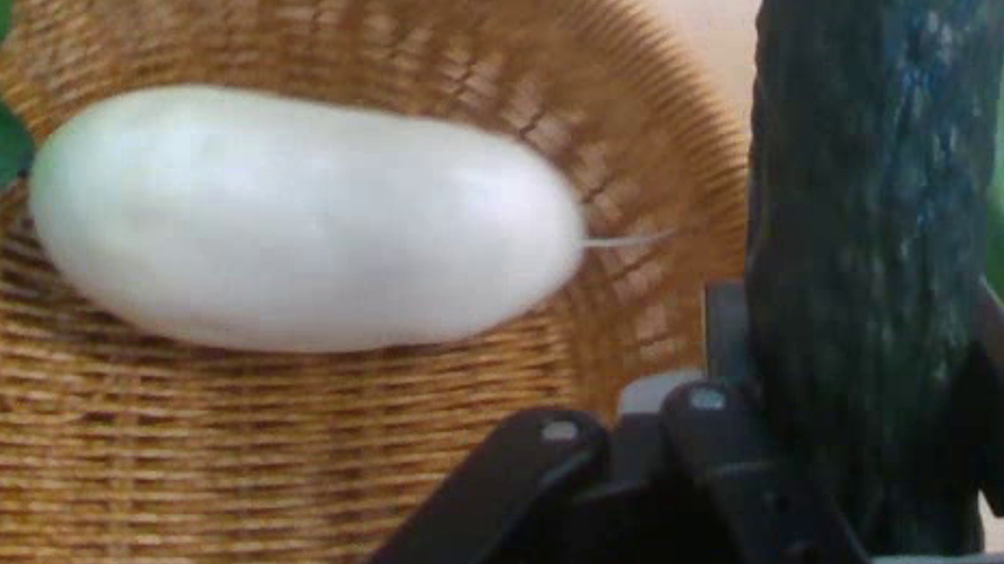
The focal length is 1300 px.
Would the NumPy slice img[:, :img.shape[1] // 2] include the radish?

Yes

Suppose the left side of the image were blacked out. Would the radish be hidden?

Yes

